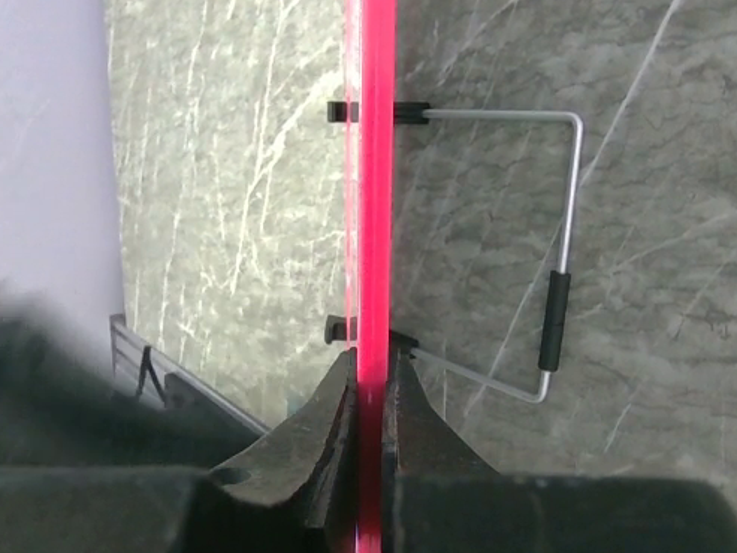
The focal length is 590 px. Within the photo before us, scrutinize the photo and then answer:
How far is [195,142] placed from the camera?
1.951 ft

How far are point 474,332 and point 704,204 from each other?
146 millimetres

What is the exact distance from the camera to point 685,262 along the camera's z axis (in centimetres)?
25.0

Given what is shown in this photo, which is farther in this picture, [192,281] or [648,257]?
[192,281]

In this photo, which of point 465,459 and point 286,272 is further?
point 286,272

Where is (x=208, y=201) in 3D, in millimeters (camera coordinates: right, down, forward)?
(-157, -74, 588)

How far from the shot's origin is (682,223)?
25.0 cm

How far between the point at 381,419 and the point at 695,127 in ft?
0.684

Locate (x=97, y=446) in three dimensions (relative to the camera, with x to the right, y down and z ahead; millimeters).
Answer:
(-77, 48, 169)

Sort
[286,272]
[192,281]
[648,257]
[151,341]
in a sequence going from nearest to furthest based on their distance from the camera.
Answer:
[648,257]
[286,272]
[192,281]
[151,341]

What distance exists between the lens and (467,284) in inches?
13.68

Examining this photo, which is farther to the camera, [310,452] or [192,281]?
[192,281]

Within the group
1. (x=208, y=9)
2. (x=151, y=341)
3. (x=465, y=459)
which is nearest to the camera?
(x=465, y=459)

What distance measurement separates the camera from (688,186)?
246mm

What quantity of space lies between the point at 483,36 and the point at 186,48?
1.208 feet

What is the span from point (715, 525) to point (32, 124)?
0.854 metres

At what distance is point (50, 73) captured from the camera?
74.1 cm

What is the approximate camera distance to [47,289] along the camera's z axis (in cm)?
79.3

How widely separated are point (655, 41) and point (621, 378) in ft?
0.510

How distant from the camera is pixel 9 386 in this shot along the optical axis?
0.153 m

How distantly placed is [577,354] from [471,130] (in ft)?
0.449

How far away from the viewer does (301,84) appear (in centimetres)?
44.7

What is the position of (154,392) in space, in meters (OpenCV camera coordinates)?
(-0.274, 0.149, 0.763)
